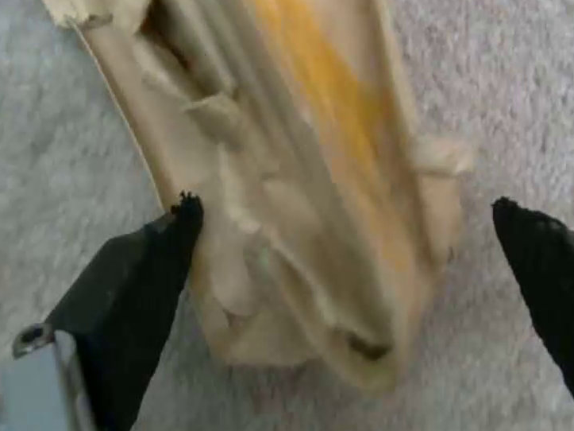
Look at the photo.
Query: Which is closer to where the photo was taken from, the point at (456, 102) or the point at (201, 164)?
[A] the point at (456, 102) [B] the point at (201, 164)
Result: B
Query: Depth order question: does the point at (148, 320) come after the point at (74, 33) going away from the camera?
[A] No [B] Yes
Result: A
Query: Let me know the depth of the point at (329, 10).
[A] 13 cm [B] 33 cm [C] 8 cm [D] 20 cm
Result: A
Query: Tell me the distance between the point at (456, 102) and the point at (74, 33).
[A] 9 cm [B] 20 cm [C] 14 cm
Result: C
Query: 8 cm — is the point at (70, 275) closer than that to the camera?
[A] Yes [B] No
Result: B
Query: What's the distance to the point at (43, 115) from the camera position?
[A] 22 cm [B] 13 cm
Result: B
